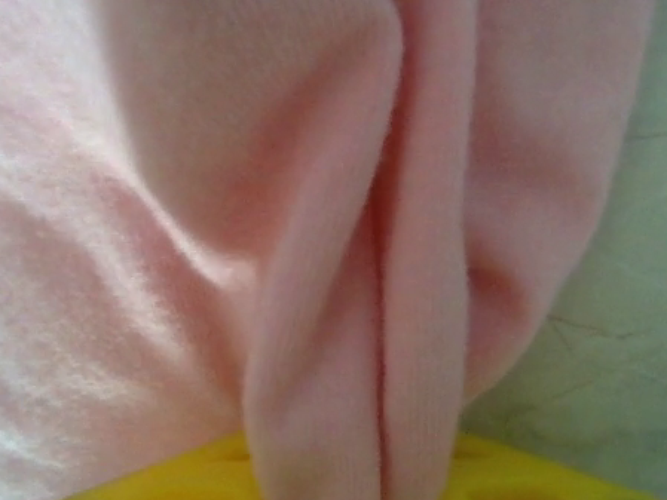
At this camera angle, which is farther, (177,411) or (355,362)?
(177,411)

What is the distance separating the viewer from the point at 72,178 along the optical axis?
3.48 inches

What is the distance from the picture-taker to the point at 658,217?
6.8cm

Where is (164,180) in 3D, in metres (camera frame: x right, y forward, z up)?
(-0.021, 0.072, 0.009)

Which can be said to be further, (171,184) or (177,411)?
(177,411)

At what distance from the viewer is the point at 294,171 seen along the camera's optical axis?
0.067 meters

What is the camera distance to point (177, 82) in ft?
0.218

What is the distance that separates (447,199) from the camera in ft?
0.210

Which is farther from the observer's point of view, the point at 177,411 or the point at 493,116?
the point at 177,411

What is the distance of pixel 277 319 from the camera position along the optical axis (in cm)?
6.4

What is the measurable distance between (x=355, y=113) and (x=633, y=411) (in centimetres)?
5.4

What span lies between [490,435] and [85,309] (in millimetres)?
66

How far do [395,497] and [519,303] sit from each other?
0.027m

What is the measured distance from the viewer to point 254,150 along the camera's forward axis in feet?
0.224

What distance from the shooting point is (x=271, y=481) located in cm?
6.8

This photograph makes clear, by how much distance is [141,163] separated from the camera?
7.3 centimetres

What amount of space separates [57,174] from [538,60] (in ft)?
0.232

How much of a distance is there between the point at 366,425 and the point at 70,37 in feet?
0.202

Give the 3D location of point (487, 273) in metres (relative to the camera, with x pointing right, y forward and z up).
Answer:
(0.018, 0.069, -0.003)

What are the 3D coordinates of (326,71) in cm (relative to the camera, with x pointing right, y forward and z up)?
(-0.1, 6.3, 2.0)

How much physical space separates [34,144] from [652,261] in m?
0.089
